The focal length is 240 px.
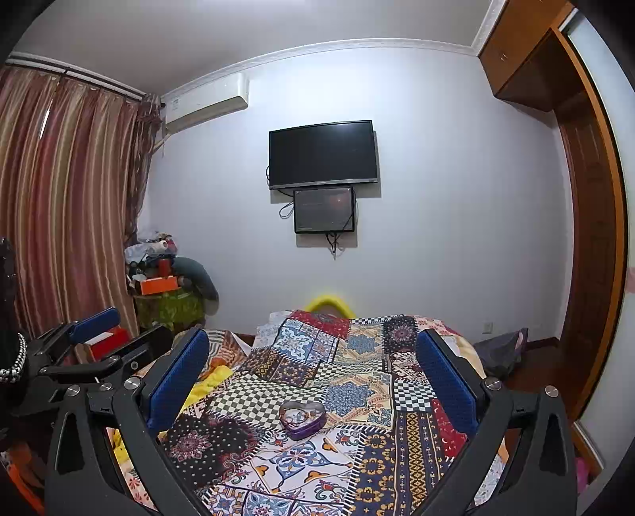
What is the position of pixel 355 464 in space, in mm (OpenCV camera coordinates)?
(73, 320, 287)

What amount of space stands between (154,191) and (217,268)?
1.058 meters

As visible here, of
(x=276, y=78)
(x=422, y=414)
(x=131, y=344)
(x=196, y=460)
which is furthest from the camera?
(x=276, y=78)

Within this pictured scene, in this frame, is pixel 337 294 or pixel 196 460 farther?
pixel 337 294

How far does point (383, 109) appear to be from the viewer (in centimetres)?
141.6

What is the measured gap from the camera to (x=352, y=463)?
0.955 feet

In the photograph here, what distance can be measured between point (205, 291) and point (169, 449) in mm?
1560

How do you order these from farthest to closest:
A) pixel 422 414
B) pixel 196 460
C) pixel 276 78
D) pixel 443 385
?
pixel 276 78 → pixel 422 414 → pixel 196 460 → pixel 443 385

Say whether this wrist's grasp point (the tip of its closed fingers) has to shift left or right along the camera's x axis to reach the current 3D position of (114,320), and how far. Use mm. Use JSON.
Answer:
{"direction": "left", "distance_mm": 185}

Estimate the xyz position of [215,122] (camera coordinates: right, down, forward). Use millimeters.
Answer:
(-793, -1189, 1726)

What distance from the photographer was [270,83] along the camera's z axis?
157.4 cm

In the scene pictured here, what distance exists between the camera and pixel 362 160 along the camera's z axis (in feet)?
4.743

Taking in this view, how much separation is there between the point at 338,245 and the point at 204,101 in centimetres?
164.2

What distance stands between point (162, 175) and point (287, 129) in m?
1.301

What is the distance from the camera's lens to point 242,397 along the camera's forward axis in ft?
1.724

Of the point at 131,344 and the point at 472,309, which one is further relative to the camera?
the point at 472,309

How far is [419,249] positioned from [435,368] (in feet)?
5.099

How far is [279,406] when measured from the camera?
0.507m

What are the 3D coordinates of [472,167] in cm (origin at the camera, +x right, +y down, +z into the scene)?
(111.9, -65.3, 132.2)

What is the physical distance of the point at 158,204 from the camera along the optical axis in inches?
77.04

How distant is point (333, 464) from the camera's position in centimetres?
29.1

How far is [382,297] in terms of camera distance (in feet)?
5.244

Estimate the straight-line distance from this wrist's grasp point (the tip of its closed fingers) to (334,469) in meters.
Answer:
0.322

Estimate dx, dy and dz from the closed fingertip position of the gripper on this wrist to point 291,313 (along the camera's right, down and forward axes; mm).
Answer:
(-76, 174, 871)

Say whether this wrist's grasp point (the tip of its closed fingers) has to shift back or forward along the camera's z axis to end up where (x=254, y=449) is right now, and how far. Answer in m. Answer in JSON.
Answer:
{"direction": "forward", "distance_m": 0.231}

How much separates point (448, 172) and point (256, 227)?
141.1 centimetres

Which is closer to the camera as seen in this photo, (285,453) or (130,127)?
(285,453)
